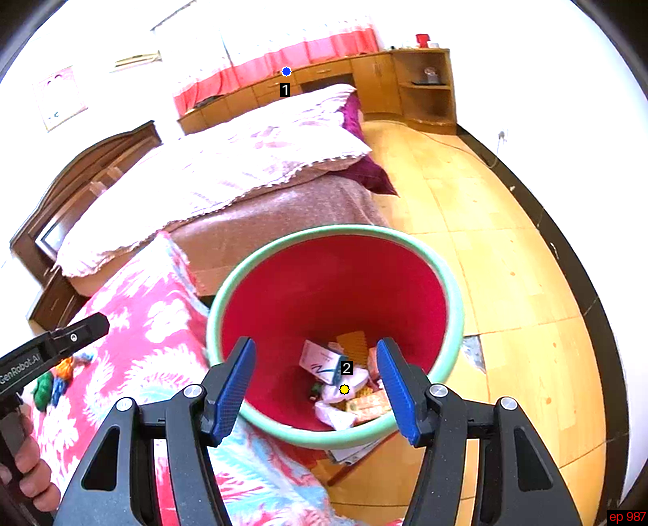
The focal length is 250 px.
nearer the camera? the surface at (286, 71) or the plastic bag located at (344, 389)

The plastic bag located at (344, 389).

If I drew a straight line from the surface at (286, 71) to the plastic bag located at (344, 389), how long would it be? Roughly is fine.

298 cm.

